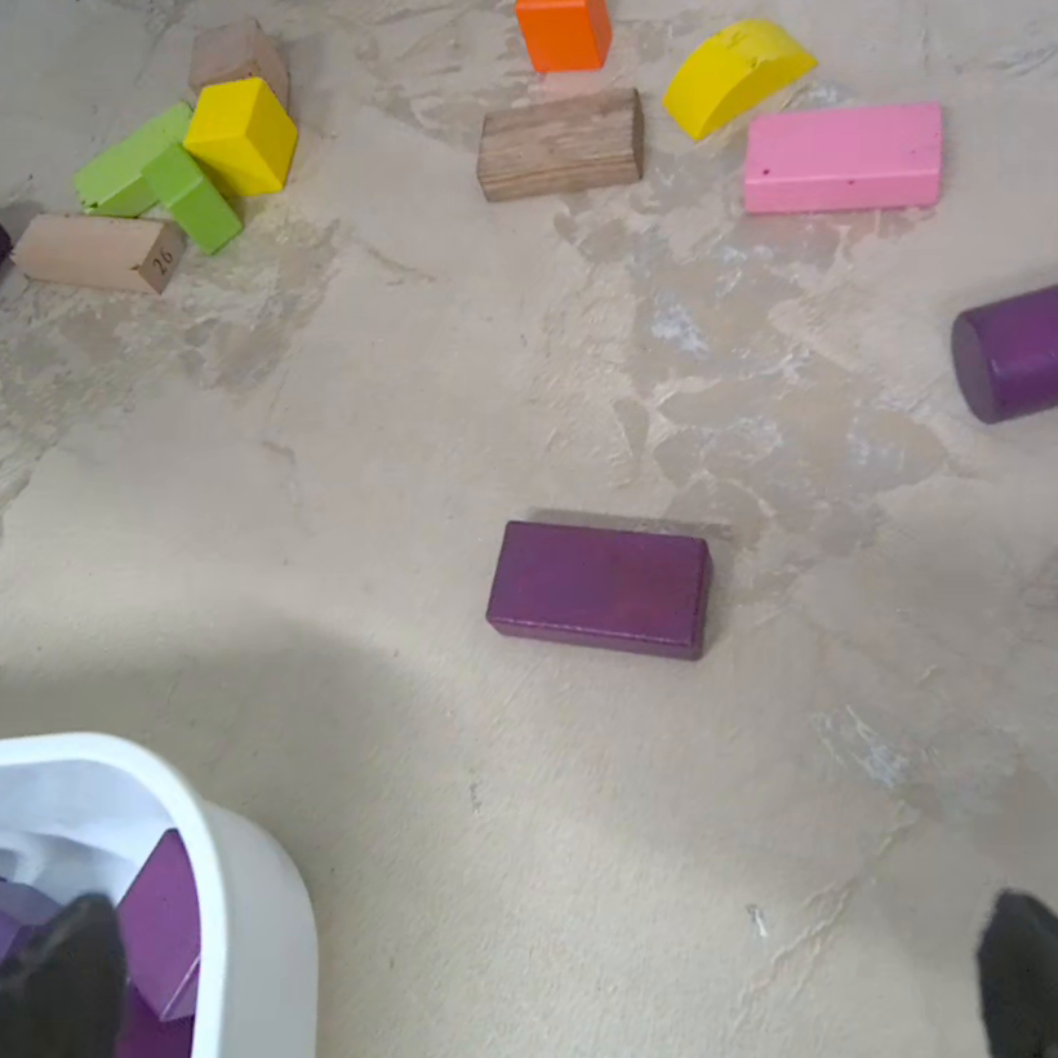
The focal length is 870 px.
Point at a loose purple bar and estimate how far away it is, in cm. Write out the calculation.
Position in the image: (596, 590)
Opposite edges: (496, 567), (709, 597)
Apparent size = √((709 − 496)² + (597 − 567)²) = 215 px
Real size ≈ 6.1 cm
Depth = focal length × real size / apparent size = 870 × 6.1 / 215 = 24.7 cm
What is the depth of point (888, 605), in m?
0.23
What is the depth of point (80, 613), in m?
0.30
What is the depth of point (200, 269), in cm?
36.1
